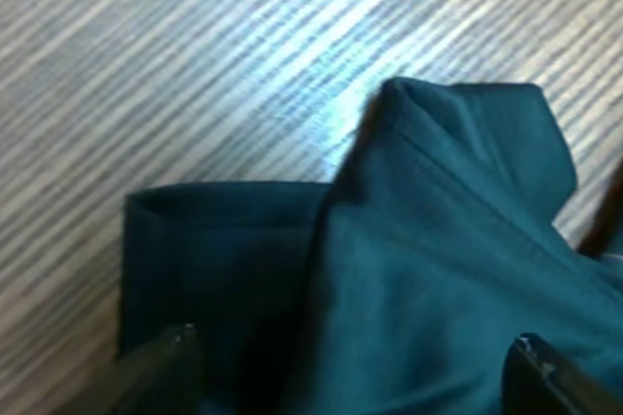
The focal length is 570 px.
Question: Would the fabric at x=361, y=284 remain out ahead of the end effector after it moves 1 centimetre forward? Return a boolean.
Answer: true

